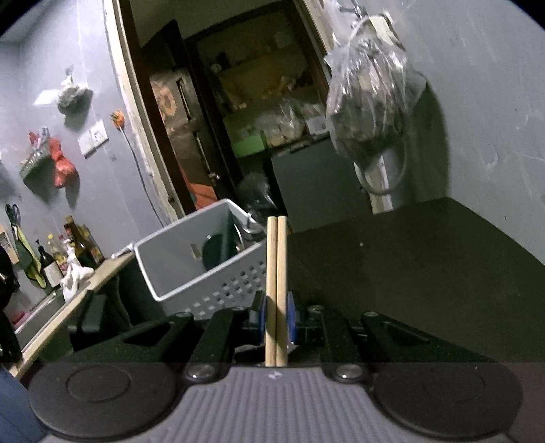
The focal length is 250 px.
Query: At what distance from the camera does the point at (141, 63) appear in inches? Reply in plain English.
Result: Roughly 29.0in from the viewpoint.
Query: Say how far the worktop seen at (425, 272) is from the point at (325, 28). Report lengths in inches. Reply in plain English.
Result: Approximately 29.3in.
